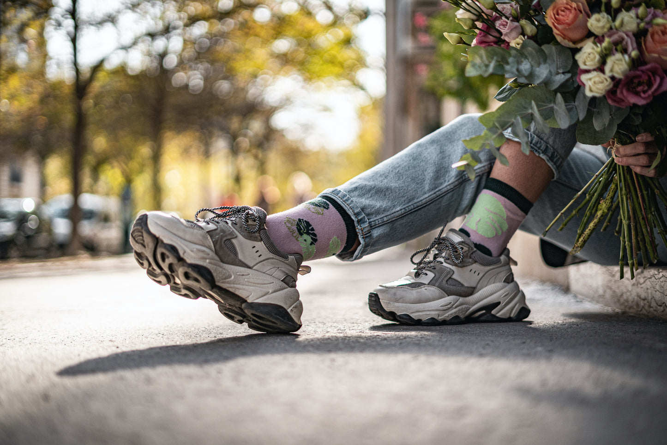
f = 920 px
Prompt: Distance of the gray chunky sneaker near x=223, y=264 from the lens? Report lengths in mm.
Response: About 1340 millimeters

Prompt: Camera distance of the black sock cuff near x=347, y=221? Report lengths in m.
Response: About 1.466 meters

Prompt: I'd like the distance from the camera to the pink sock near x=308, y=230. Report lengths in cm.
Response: About 143.9 centimeters

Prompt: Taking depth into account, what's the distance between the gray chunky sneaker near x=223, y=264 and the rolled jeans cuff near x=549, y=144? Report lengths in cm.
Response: About 55.1 centimeters

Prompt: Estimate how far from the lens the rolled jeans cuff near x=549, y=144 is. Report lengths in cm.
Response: About 146.5 centimeters

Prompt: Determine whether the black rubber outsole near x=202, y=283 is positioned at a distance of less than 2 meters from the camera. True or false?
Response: True

